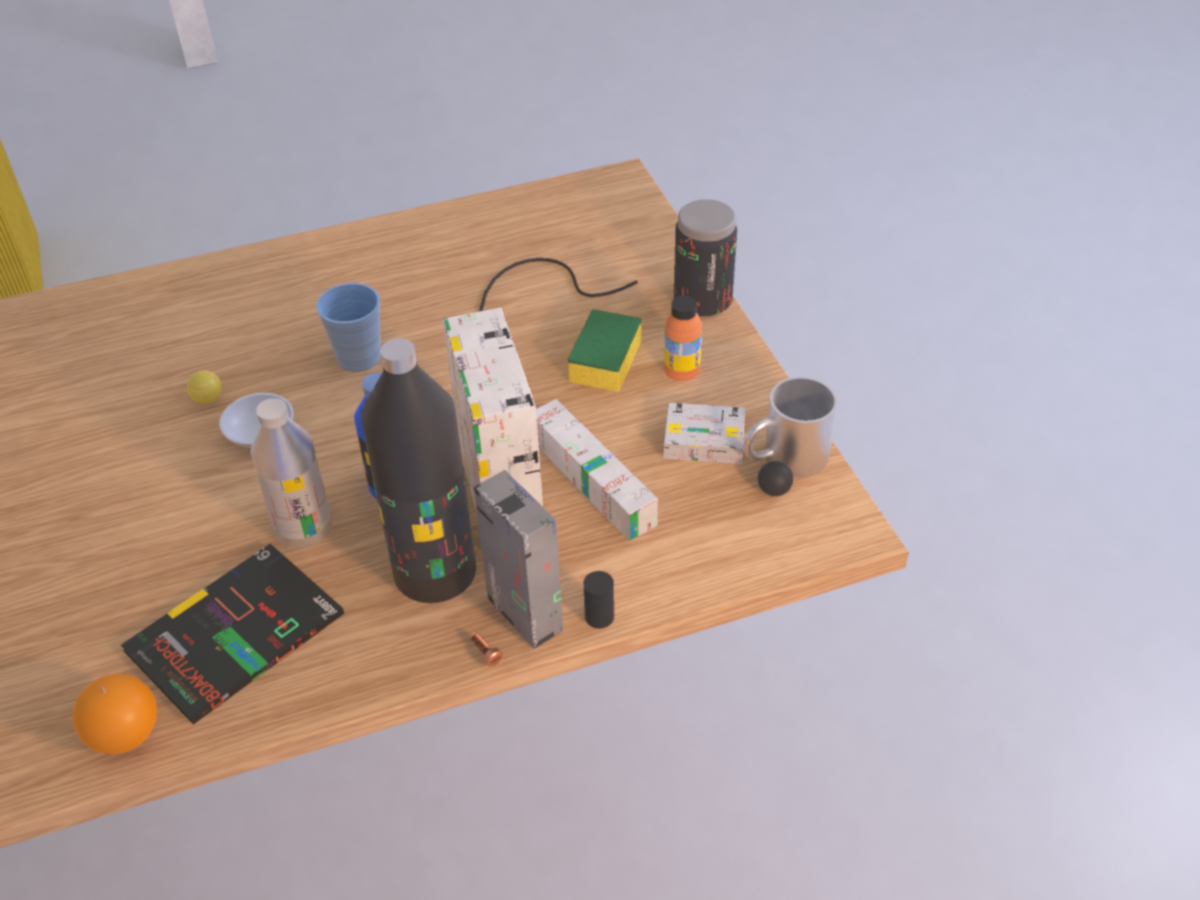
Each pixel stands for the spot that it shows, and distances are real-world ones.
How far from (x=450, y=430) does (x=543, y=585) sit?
0.577ft

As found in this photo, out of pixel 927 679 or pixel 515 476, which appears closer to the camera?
pixel 515 476

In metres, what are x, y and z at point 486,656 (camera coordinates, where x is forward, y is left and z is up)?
(1.308, 0.112, -0.203)

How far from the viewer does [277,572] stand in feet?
4.58

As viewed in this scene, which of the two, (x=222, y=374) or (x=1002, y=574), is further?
(x=1002, y=574)

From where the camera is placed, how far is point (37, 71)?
3.57 meters

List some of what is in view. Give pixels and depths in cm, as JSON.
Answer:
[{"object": "book", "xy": [231, 632], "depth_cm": 134.2}]

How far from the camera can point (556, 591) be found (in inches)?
51.02

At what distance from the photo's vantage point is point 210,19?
12.324 ft

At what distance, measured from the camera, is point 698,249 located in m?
1.61

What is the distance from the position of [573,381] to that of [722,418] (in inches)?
7.70

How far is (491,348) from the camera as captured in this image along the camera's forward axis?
1338 mm

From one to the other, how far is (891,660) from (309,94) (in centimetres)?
218.7

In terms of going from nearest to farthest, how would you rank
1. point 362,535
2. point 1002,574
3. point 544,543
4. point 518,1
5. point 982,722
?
1. point 544,543
2. point 362,535
3. point 982,722
4. point 1002,574
5. point 518,1

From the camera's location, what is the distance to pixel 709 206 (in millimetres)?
1626

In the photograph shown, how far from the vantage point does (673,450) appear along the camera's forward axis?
150.2cm

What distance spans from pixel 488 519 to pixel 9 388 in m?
0.72

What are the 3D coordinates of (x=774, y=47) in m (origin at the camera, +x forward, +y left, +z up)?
(3.589, -0.472, 1.088)
